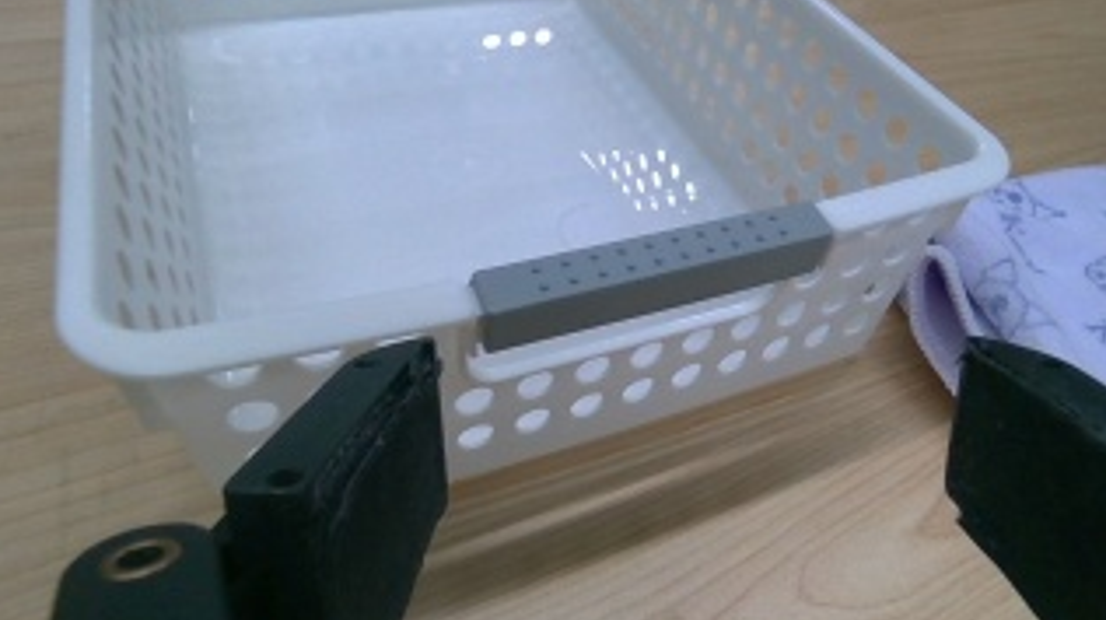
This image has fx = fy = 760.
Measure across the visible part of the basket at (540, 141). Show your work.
True size ≈ 19.0 cm
Edge pixels: (61, 201), (960, 201)
Size in pixels = 960 - 61 = 899 px
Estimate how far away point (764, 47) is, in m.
0.267
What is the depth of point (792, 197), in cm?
26.9
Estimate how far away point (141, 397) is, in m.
0.135
